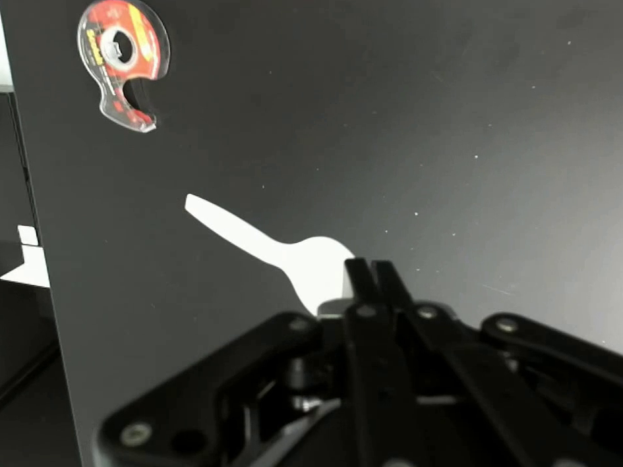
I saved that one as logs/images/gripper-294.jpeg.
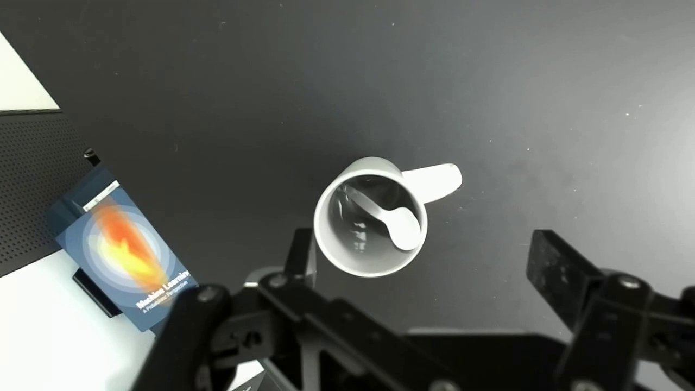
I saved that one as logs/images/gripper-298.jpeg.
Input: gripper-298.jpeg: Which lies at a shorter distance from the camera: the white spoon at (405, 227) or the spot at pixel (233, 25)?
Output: white spoon at (405, 227)
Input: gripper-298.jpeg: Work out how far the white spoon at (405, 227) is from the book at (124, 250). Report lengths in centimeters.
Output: 60.5
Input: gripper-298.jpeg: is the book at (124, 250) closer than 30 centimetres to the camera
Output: No.
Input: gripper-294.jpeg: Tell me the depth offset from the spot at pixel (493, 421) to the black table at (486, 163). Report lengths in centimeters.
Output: 24.7
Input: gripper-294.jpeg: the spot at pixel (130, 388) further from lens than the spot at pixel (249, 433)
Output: Yes.
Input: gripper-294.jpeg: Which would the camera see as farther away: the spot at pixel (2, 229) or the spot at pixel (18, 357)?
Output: spot at pixel (18, 357)
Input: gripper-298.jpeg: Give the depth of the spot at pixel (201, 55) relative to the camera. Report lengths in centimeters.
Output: 40.1
